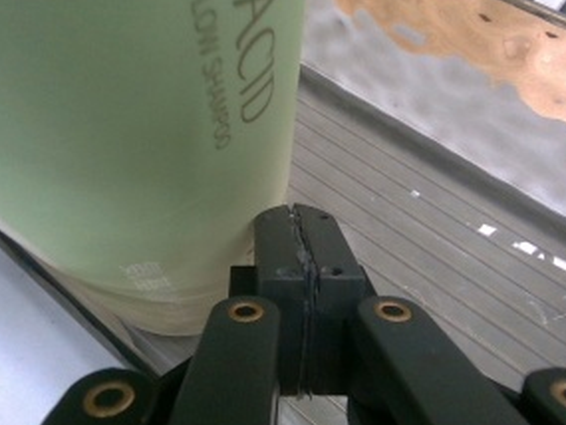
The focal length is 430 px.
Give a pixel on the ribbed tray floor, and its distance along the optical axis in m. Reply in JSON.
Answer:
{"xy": [469, 247], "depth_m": 0.183}

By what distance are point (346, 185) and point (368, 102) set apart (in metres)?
0.048

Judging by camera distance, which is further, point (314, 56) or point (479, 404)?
point (314, 56)

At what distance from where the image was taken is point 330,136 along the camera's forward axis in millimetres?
205

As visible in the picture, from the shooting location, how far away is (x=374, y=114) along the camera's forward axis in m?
0.211

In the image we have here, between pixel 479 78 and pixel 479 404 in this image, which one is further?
pixel 479 78

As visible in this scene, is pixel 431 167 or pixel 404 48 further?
pixel 431 167

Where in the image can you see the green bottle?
(62, 128)

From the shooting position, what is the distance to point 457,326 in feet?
0.553

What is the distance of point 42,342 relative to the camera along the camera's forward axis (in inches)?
6.30

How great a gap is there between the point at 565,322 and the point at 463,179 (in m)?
0.068

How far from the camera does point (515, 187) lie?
0.194 m

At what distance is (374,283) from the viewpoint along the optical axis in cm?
17.5

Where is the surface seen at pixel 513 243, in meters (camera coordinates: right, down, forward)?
(0.095, 0.013, 0.184)

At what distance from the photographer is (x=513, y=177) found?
0.192 m

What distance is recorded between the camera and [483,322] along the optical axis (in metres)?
0.170

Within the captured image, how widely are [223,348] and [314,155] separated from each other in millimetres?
147

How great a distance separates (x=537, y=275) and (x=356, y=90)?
112 millimetres

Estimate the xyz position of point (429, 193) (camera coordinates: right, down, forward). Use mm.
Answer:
(64, -8, 193)
